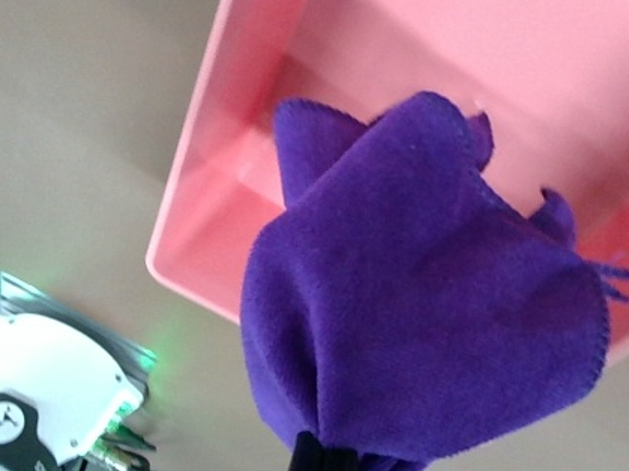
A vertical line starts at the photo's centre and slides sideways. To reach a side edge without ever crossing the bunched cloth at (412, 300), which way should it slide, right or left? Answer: left
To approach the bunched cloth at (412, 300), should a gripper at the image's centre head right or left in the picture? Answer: right
